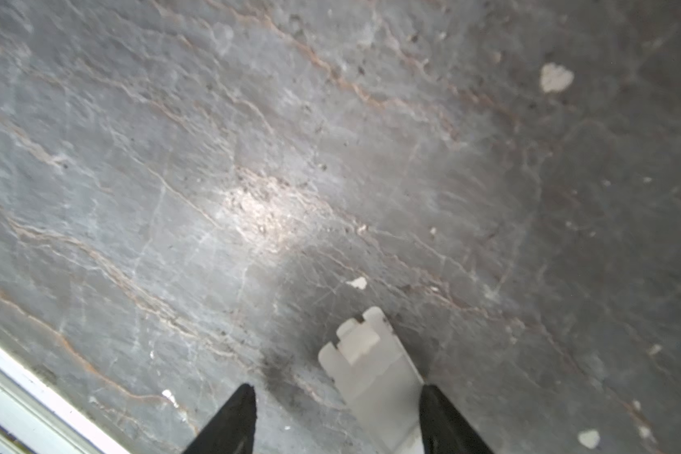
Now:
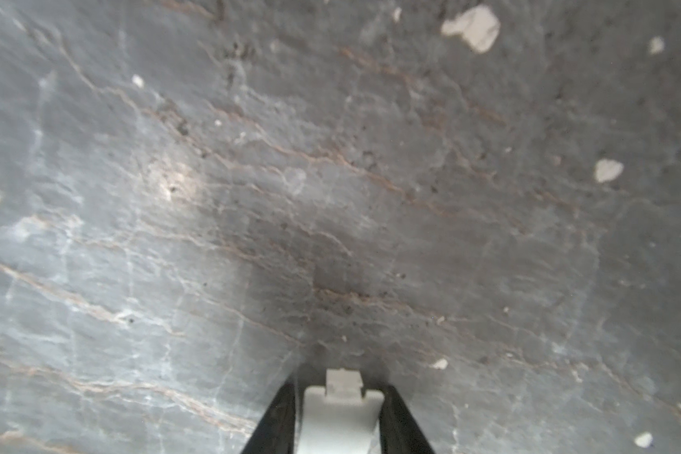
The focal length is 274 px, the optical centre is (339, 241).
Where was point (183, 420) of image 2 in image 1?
[104, 288]
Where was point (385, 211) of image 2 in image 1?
[310, 88]
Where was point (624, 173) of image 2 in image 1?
[575, 84]
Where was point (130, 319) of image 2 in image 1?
[64, 164]
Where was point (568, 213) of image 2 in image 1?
[507, 124]
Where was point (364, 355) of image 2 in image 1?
[280, 253]
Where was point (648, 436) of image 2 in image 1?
[595, 435]
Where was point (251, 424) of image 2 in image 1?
[166, 308]
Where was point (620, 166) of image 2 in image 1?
[570, 75]
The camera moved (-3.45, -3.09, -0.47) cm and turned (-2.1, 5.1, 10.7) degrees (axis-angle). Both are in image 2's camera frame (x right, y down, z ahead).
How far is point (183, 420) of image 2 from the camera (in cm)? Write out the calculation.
In image 1: (104, 288)
Lens distortion: small, but non-square pixels can throw off triangulation
Depth ≈ 9.7 cm
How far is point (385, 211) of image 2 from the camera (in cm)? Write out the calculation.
In image 1: (310, 88)
Lens distortion: small, but non-square pixels can throw off triangulation
Depth ≈ 7.6 cm
